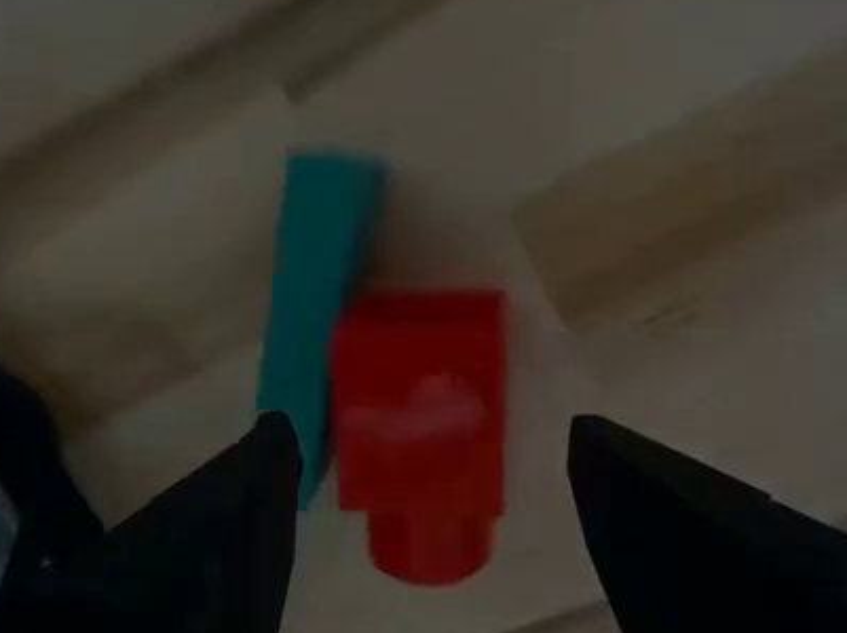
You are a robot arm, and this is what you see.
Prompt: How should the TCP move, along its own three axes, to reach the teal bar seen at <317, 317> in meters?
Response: left by 0.022 m, up by 0.011 m, forward by 0.028 m

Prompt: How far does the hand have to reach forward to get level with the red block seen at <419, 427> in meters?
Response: 0.017 m

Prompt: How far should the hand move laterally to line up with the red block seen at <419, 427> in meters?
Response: left by 0.003 m

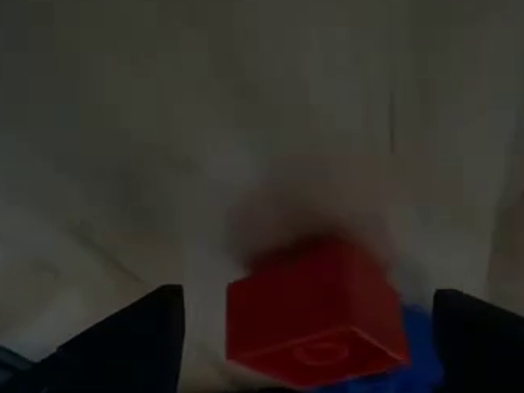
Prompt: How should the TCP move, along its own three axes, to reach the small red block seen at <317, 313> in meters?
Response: right by 0.001 m, down by 0.003 m, forward by 0.001 m

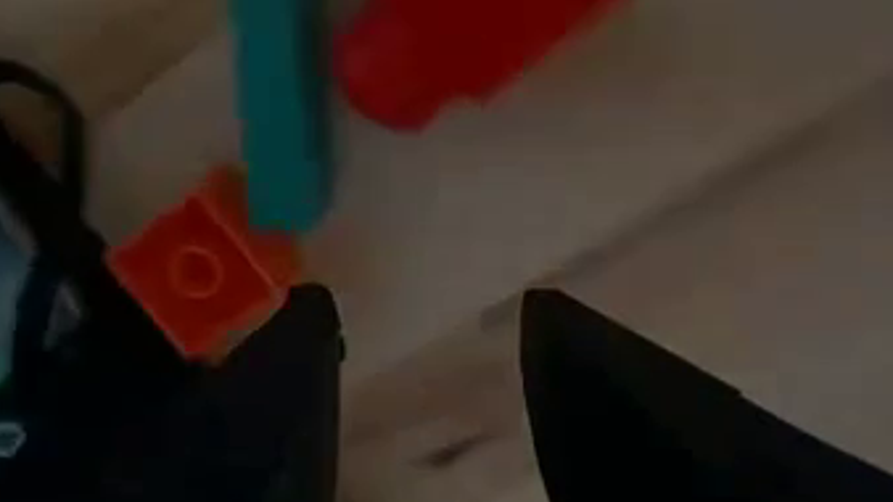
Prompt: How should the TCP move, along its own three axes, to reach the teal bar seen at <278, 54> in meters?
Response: left by 0.027 m, up by 0.019 m, forward by 0.079 m

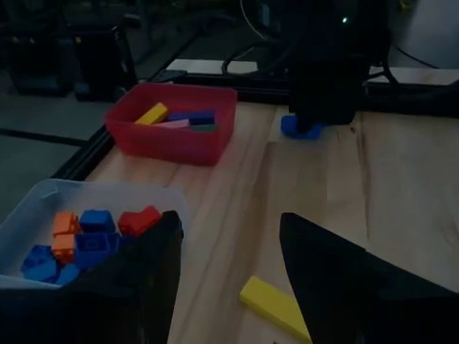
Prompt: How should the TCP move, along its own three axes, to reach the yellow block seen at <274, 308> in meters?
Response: right by 0.051 m, down by 0.155 m, forward by 0.126 m

